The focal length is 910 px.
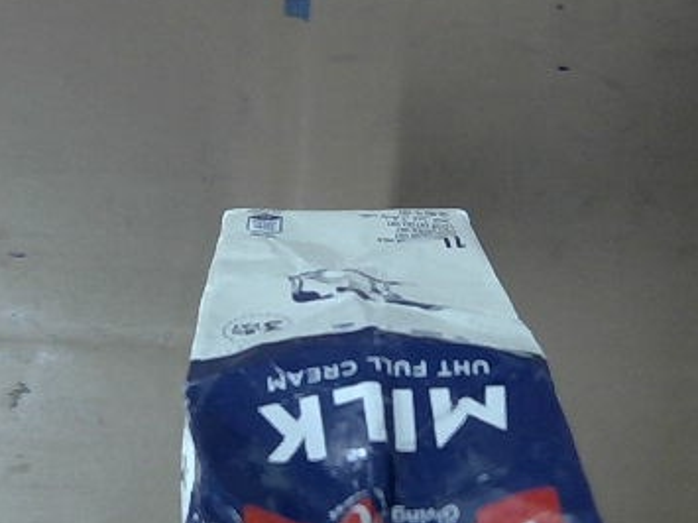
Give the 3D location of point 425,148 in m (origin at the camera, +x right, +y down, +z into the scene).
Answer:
(0.031, -0.046, 0.374)

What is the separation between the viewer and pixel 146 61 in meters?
0.37

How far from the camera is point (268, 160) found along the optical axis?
1.226 feet

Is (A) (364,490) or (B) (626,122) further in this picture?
(B) (626,122)

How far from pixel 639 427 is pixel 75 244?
0.25m

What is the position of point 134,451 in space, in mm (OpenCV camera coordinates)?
(-93, 82, 390)

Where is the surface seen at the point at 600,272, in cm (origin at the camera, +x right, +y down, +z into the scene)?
(10.4, 0.5, 38.1)

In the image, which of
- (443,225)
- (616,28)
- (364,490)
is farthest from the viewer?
(616,28)

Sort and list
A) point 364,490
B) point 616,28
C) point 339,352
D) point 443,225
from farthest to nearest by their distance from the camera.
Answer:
point 616,28 > point 443,225 > point 339,352 > point 364,490

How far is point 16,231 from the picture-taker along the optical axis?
37.7 centimetres

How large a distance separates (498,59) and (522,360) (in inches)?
8.95

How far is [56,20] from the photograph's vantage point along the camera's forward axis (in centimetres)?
36.6

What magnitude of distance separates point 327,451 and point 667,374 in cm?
27.6

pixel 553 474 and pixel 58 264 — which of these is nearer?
pixel 553 474

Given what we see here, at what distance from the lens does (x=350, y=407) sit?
15.4 centimetres

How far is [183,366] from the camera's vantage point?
38.5 cm

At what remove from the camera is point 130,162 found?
1.225 ft

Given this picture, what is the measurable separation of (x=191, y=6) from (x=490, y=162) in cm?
13.4

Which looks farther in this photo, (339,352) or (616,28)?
(616,28)

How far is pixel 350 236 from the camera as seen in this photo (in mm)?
224

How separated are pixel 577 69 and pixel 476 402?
0.24 metres

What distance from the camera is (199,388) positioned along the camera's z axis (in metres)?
0.16

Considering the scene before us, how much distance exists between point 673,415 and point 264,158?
8.03 inches
